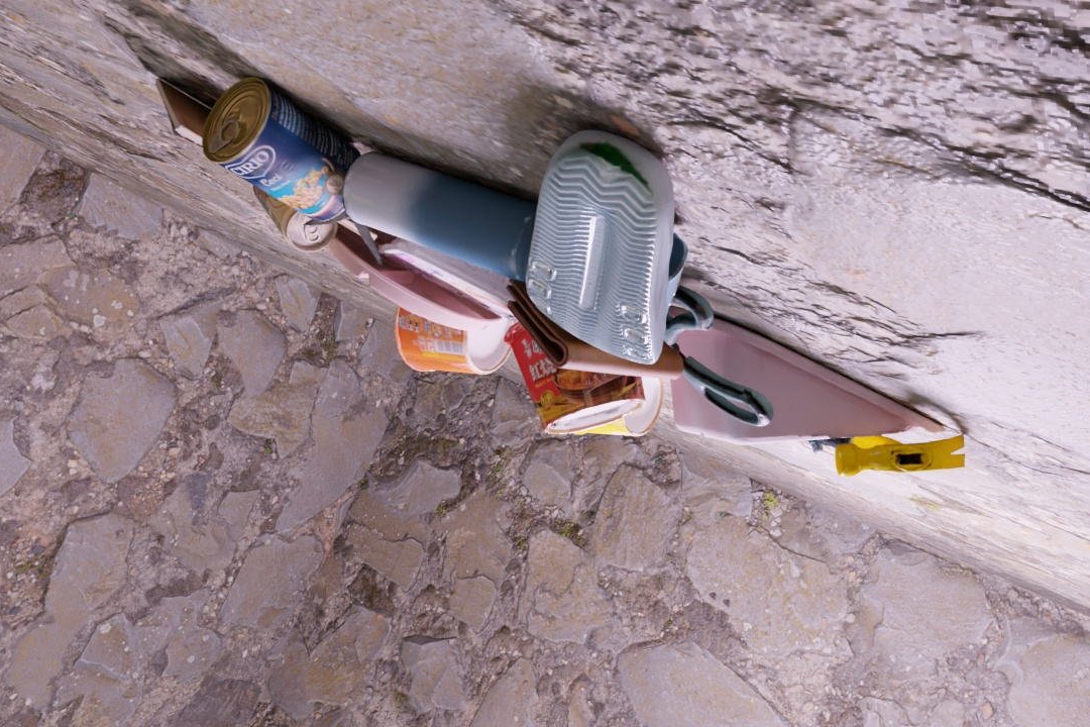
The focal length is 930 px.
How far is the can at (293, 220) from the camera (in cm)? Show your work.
Edges: (254, 194), (337, 231)
True span ≈ 9.8 cm
Apparent span = √((337 − 254)² + (231 − 194)²) = 91 px
Depth = focal length × true span ÷ apparent span = 930 × 9.8 ÷ 91 = 100.2 cm
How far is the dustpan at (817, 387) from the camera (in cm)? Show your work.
Edges: (679, 336), (942, 430)
True span ≈ 28.3 cm
Apparent span = √((942 − 679)² + (430 − 336)²) = 279 px
Depth = focal length × true span ÷ apparent span = 930 × 28.3 ÷ 279 = 94.3 cm
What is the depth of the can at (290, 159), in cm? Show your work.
Edges: (203, 125), (344, 211)
True span ≈ 13.7 cm
Apparent span = √((344 − 203)² + (211 − 125)²) = 165 px
Depth = focal length × true span ÷ apparent span = 930 × 13.7 ÷ 165 = 77.2 cm
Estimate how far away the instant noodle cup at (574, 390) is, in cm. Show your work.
Edges: (506, 339), (660, 405)
True span ≈ 17.3 cm
Apparent span = √((660 − 506)² + (405 − 339)²) = 168 px
Depth = focal length × true span ÷ apparent span = 930 × 17.3 ÷ 168 = 95.8 cm
